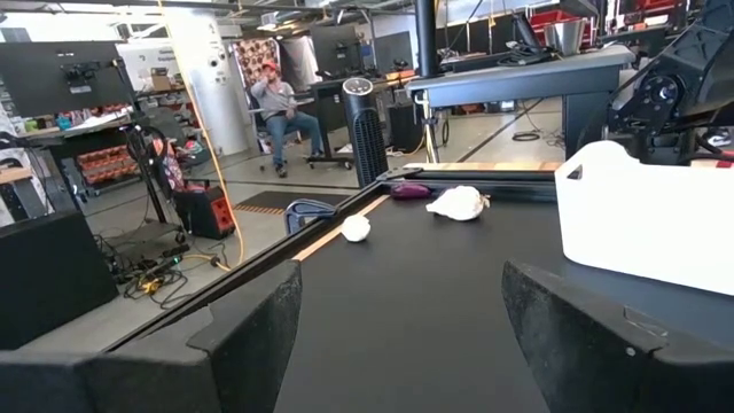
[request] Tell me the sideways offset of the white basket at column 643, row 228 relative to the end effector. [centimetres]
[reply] 20.5 cm to the right
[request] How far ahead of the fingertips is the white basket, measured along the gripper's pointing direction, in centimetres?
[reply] roughly 17.2 cm
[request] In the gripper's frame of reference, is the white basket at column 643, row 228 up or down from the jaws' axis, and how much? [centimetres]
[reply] 5.8 cm down
